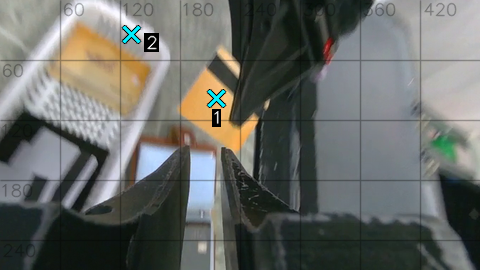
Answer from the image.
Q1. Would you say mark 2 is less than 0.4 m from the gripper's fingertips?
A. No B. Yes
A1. B

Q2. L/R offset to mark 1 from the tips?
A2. 0.004 m to the right

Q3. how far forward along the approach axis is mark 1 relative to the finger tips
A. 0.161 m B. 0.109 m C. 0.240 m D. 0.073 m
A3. D

